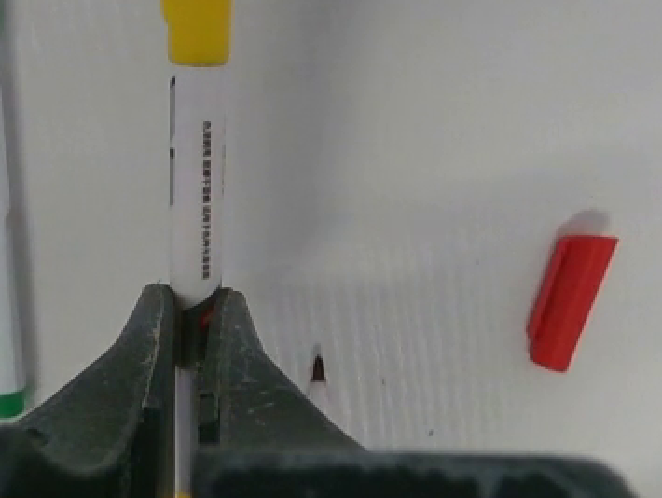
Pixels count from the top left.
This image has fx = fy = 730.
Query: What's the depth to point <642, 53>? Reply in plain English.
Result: The z-distance from the camera to point <642, 53> is 218 millimeters.
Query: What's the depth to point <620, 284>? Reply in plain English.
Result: The z-distance from the camera to point <620, 284> is 232 millimeters.
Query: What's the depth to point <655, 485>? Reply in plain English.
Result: The z-distance from the camera to point <655, 485> is 250 millimeters.
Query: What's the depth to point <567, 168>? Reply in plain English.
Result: The z-distance from the camera to point <567, 168> is 219 millimeters.
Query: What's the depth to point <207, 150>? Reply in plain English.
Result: The z-distance from the camera to point <207, 150> is 128 millimeters.
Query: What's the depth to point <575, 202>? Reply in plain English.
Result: The z-distance from the camera to point <575, 202> is 222 millimeters.
